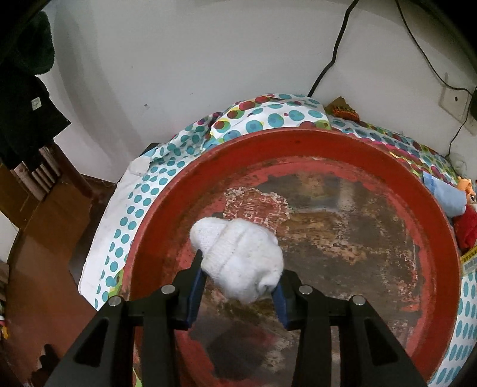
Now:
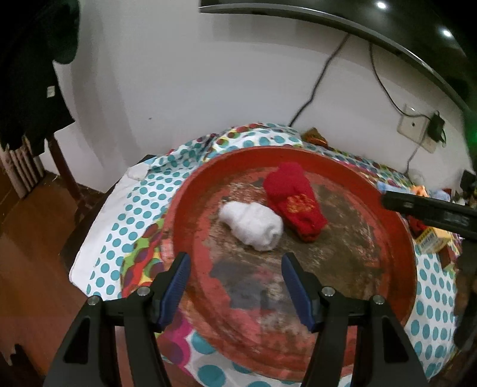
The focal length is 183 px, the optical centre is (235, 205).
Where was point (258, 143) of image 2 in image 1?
[267, 123]
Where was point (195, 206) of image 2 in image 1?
[175, 233]
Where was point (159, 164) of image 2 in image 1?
[160, 155]
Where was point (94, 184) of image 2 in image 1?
[107, 176]
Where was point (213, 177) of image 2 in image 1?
[199, 186]
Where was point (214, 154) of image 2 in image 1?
[210, 144]
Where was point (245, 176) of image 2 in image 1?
[249, 175]
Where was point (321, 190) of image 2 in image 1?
[356, 192]
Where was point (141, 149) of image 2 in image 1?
[143, 138]
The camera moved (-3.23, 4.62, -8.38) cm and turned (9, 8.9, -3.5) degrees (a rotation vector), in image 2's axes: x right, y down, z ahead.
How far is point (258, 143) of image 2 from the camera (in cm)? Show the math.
In image 1: (267, 123)
Lens distortion: too large to triangulate
Estimated depth ≈ 34.5 cm
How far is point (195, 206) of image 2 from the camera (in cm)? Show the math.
In image 1: (175, 233)
Lens distortion: small
Corrected for the turn = (175, 233) rotated by (-9, -8.9, 3.5) degrees = (136, 261)
Shift in x = 136 − 195 = -59 px
Pixels from centre = 136 − 235 = -99 px
Depth = (focal length × move right − pixels from centre × move ahead) ÷ shift = (183 × (-3.23) − (-99) × (-8.38)) ÷ (-59) = (-591.09 − 829.62) ÷ (-59) = -1420.71 ÷ (-59) = 24.1 cm
